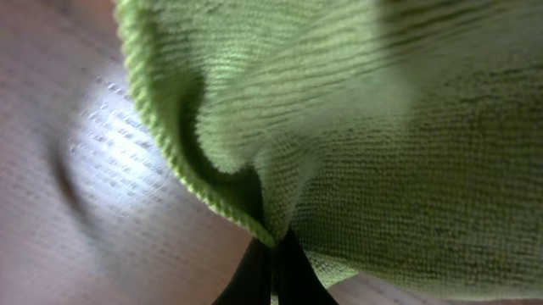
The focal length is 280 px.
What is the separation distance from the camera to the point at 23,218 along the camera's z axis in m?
0.10

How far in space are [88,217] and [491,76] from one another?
132 mm

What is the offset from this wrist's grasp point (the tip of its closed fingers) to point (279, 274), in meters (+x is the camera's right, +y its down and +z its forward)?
(0.003, -0.005, -0.028)

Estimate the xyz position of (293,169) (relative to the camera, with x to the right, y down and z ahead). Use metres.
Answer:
(0.008, 0.006, 0.086)

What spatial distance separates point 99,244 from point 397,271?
0.345 ft

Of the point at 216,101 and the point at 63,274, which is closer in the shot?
the point at 216,101

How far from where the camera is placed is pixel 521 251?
8.4cm

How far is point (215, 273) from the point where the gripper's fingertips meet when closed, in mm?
25

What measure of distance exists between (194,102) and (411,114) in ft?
0.21

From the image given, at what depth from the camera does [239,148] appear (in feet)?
0.28

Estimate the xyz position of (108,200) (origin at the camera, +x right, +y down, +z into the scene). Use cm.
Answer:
(-5.4, 1.7, 9.2)

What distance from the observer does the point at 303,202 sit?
93mm

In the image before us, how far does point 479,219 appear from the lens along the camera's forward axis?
3.32 inches

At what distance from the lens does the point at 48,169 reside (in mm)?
88

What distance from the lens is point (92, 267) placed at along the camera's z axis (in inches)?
4.06

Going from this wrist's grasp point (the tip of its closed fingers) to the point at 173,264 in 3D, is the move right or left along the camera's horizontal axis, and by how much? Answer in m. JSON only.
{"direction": "left", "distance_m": 0.035}

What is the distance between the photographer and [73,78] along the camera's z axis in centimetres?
7.7

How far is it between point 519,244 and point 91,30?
0.454 feet

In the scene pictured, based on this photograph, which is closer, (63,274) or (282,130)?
(282,130)

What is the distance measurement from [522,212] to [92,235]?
0.459 feet

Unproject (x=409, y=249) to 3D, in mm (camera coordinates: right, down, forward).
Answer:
(46, 32, 90)

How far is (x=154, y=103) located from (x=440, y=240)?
0.318 ft

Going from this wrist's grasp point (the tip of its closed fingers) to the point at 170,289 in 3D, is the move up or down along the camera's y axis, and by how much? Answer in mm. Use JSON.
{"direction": "down", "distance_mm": 19}

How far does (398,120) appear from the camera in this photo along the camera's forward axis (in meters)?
0.08
